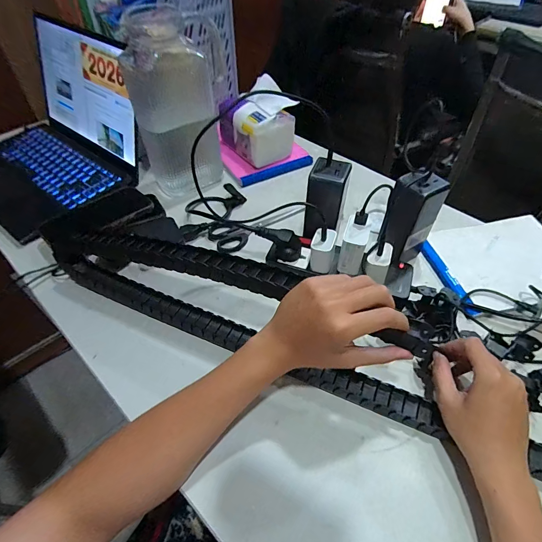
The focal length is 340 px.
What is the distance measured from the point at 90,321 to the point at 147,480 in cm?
24.4

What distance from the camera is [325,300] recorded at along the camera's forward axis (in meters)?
0.28

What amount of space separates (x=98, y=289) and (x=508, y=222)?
2.160 ft

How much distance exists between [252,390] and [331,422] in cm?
11.0

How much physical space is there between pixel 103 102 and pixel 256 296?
1.575ft

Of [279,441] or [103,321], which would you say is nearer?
[279,441]

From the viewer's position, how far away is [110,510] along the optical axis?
0.901 ft

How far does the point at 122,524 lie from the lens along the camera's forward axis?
28.4 cm

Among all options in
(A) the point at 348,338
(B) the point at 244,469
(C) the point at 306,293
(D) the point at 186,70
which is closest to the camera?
(A) the point at 348,338

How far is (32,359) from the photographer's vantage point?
1309mm

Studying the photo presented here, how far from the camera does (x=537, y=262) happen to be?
19.89 inches

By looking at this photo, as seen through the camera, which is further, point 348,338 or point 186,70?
point 186,70

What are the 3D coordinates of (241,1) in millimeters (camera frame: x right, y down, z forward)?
(-88, -797, 1057)

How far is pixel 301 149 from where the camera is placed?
71.5 cm

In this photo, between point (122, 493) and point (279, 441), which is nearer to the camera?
point (122, 493)

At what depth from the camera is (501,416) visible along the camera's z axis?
0.29 metres

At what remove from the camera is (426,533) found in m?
0.29

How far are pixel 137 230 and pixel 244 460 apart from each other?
0.39m

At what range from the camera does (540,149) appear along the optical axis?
760mm

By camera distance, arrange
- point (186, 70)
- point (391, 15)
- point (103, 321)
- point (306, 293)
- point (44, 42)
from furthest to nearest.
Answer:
1. point (391, 15)
2. point (44, 42)
3. point (186, 70)
4. point (103, 321)
5. point (306, 293)

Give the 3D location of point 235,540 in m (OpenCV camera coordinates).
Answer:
(-0.032, 0.238, 0.287)

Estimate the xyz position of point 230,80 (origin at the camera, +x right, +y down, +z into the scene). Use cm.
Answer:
(-9.1, -42.7, 79.3)

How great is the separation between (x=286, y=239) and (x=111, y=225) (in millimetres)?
291
